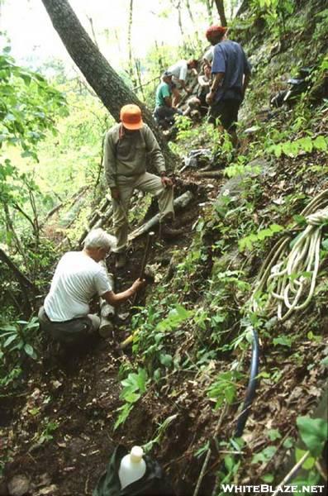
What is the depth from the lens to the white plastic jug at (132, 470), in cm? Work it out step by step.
Edge pixels: (140, 446), (121, 489)
Physical size parallel to the image plane ≈ 28.0 cm
Apparent size = sqrt((140 - 121)^2 + (489 - 446)^2) = 47 px
Focal length ≈ 400 px
Distance from the camera = focal length * physical size / apparent size = 400 * 28.0 / 47 = 238.3 cm
